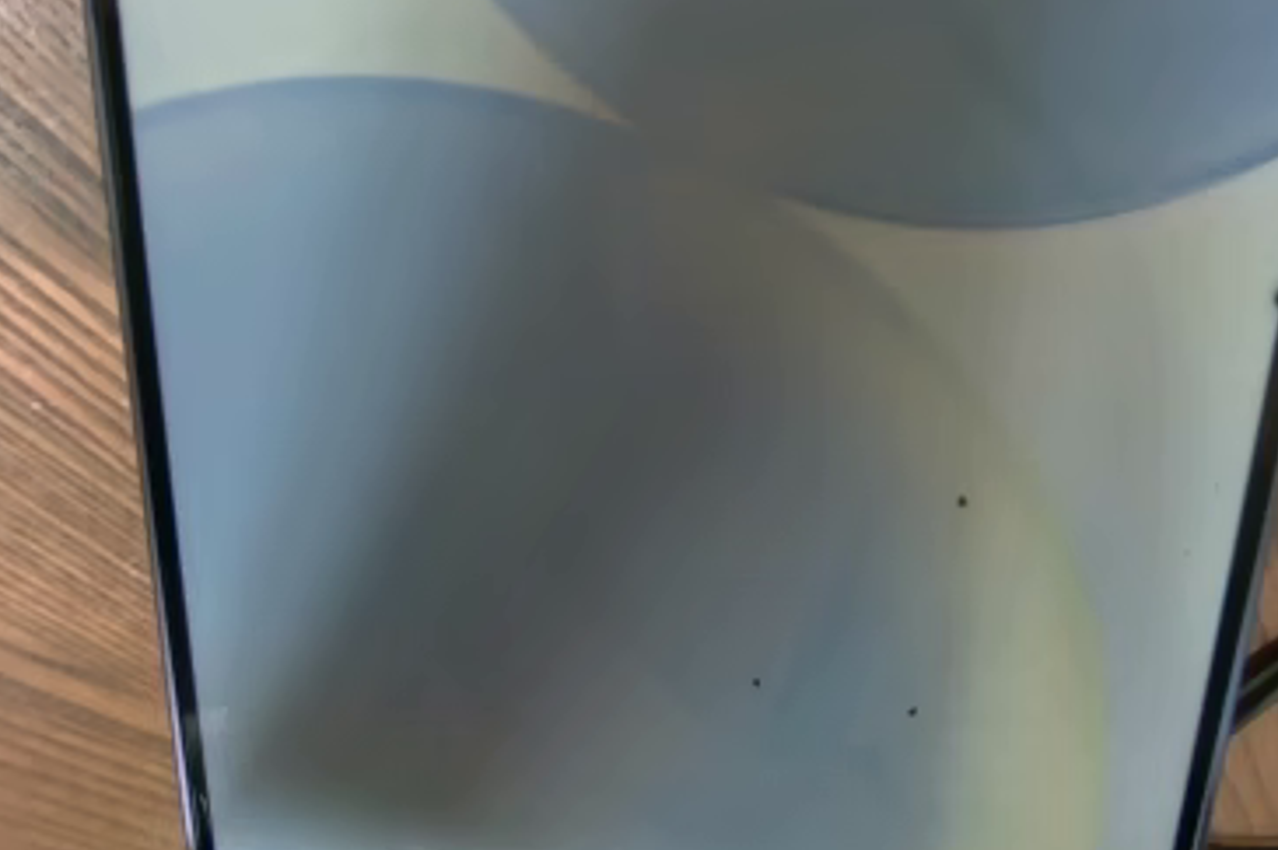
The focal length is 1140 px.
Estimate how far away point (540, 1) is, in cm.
6.7
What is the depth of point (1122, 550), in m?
0.077
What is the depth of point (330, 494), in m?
0.076
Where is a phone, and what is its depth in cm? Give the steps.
Location: (723, 285)
Endpoints: (159, 580), (1251, 580)
Size in the image = 1251 - 159 = 1092 px
Physical size ≈ 7.6 cm
Depth = focal length · physical size / size in the image = 1140 · 7.6 / 1092 = 7.9 cm
